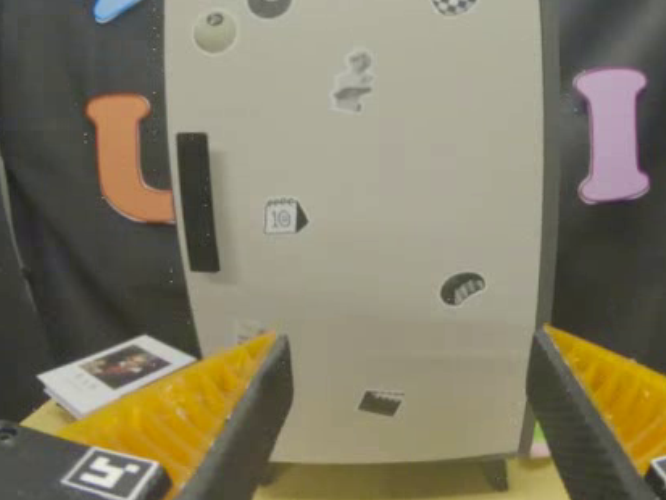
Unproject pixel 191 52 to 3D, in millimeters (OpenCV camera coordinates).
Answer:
(-133, -197, 433)

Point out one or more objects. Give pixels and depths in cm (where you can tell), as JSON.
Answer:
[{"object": "white box", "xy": [116, 373], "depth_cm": 82.4}, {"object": "dark vertical handle", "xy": [197, 202]}]

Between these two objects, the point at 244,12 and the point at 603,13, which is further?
the point at 603,13

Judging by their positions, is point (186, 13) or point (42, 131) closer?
point (186, 13)

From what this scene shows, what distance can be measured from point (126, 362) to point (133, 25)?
0.740m

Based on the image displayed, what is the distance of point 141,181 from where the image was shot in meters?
1.016

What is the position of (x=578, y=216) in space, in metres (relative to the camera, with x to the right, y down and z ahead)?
(0.500, -0.063, 1.003)

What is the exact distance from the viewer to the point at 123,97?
0.977m

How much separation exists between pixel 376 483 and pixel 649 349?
778 mm

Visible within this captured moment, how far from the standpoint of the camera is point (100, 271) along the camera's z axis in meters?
1.082

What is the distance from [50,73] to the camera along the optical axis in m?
0.992

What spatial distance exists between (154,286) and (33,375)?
433 mm

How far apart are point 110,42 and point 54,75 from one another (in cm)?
17.1

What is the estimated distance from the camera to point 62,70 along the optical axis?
99.6cm

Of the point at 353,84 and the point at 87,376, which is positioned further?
the point at 87,376

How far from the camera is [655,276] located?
1021mm

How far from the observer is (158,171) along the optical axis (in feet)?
3.285

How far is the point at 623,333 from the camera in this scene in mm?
1082
